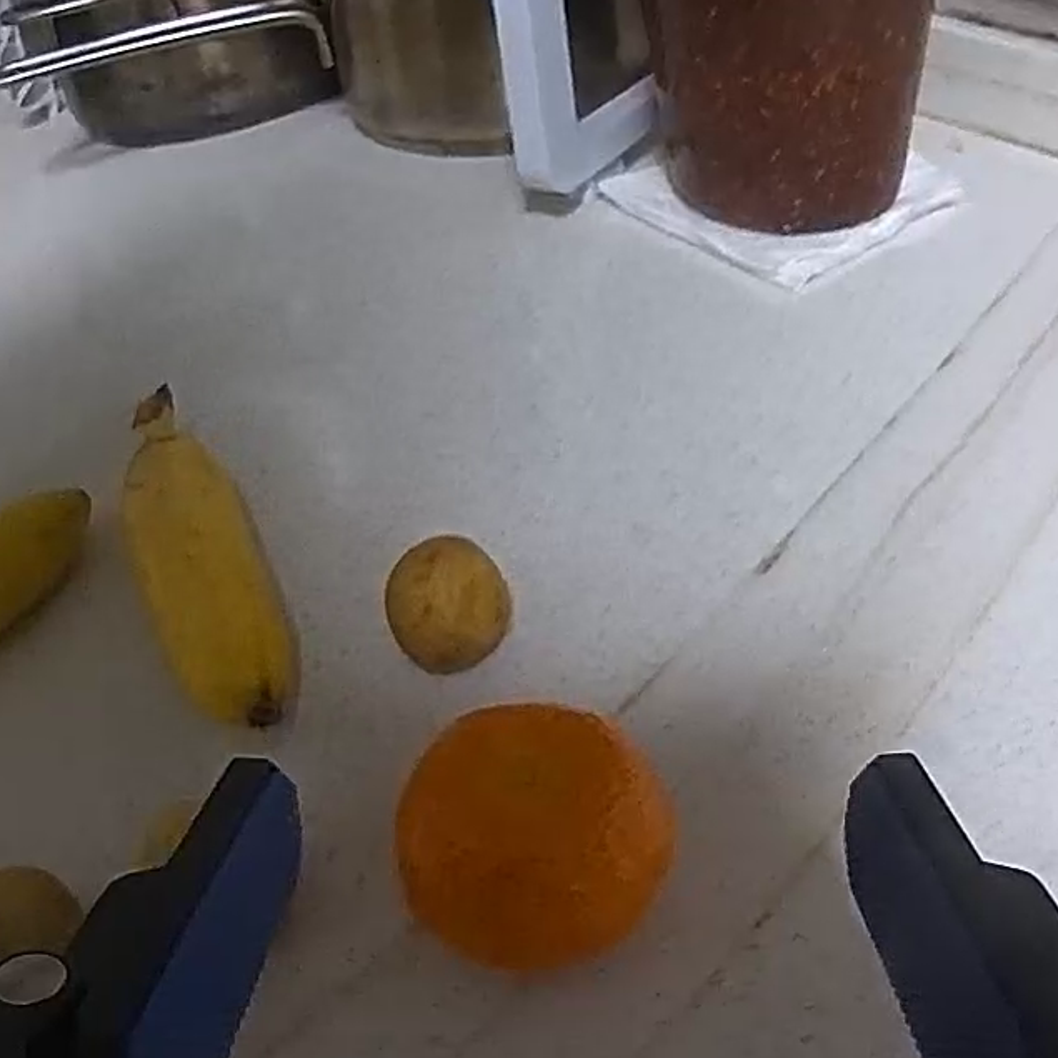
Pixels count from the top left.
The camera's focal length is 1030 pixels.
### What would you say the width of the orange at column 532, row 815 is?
4.5 cm

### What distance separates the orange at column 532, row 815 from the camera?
15.3 cm

